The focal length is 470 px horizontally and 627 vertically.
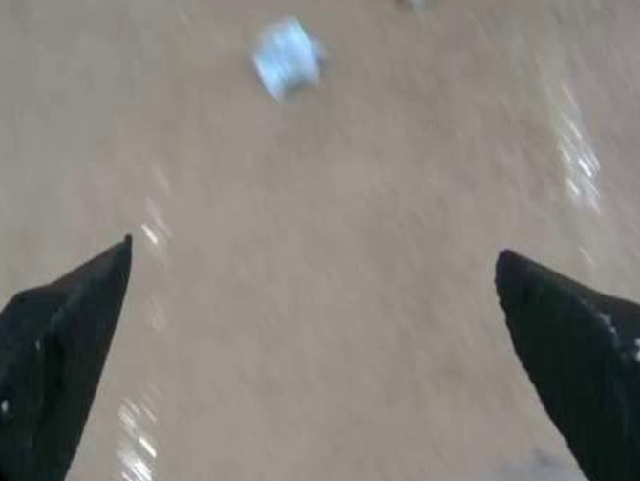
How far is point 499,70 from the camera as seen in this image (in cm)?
78.9

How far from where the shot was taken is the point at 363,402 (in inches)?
23.45

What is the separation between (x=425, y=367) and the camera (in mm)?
603

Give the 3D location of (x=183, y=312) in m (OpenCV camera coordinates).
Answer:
(-0.208, 0.082, 0.694)

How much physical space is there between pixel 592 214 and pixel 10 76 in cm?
111.1

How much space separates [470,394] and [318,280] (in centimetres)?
22.7

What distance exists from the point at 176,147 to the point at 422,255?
0.450 m

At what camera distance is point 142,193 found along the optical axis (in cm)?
79.2

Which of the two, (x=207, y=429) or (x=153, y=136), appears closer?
(x=207, y=429)

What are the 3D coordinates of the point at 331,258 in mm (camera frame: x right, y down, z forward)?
(15, 20, 682)

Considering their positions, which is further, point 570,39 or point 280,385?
point 570,39

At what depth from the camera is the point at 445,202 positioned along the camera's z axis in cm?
69.9

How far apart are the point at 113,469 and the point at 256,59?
0.579 metres

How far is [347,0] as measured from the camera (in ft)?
2.955

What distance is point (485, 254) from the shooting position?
0.664 meters

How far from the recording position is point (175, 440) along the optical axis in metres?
0.616

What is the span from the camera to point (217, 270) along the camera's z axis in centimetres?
70.3

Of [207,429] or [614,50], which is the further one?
[614,50]

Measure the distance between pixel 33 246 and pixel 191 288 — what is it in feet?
1.044

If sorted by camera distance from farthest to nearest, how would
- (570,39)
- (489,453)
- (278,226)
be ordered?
(570,39)
(278,226)
(489,453)

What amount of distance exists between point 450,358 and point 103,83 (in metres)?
0.758

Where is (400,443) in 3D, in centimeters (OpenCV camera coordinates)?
(9.6, 18.5, 57.2)

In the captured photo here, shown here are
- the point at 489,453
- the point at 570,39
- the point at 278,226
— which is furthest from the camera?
the point at 570,39
